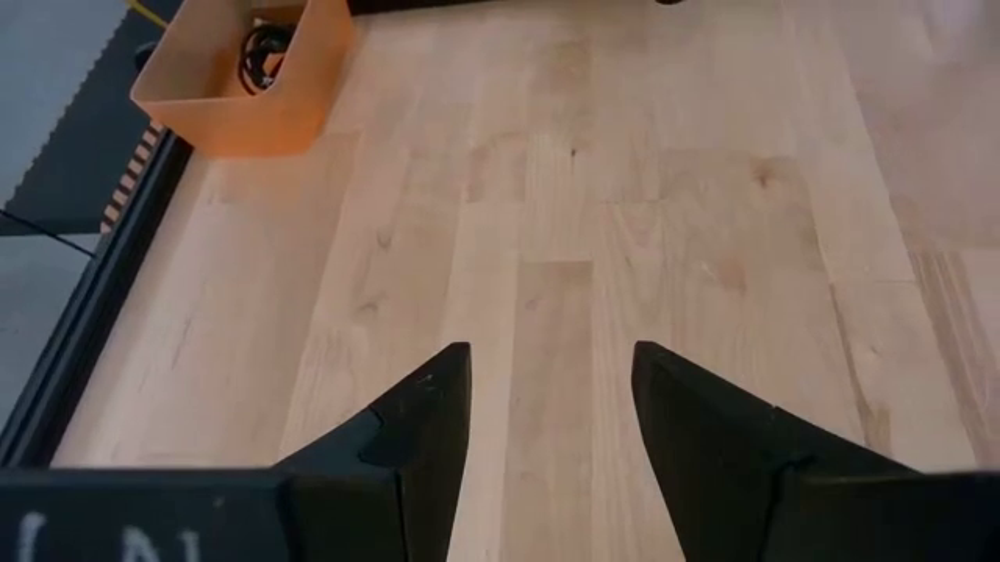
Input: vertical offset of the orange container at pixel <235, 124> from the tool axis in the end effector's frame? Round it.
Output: 4 centimeters up.
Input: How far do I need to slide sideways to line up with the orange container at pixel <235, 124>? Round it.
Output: 22 centimeters to the left.
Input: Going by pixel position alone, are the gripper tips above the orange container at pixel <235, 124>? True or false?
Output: False.
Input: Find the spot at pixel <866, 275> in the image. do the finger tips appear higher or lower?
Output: Lower.
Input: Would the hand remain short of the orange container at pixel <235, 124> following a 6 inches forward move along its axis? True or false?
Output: True.
